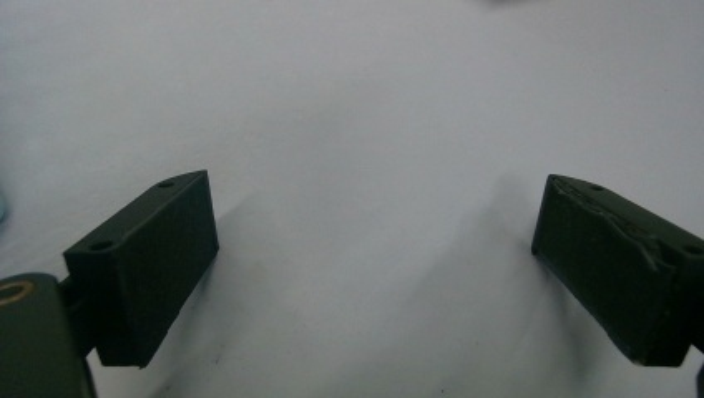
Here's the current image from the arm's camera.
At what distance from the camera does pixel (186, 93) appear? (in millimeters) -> Approximately 124 mm
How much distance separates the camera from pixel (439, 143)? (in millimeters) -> Approximately 118 mm
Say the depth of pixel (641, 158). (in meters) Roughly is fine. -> Approximately 0.12 m
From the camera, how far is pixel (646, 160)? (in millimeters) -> Approximately 118 mm
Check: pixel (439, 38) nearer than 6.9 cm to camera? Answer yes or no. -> No
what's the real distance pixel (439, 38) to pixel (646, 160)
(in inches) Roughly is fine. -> Approximately 3 in
